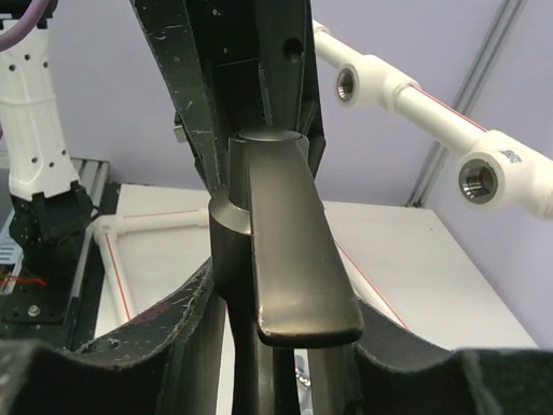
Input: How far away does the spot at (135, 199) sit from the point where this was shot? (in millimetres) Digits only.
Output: 784
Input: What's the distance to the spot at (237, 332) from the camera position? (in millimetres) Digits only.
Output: 113
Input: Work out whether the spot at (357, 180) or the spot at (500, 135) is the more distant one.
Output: spot at (357, 180)
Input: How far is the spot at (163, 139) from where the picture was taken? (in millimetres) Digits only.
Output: 851
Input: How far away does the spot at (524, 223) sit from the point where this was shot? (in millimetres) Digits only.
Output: 769
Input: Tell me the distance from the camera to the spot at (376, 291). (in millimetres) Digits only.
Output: 728
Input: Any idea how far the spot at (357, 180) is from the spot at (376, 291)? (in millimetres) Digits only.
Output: 355
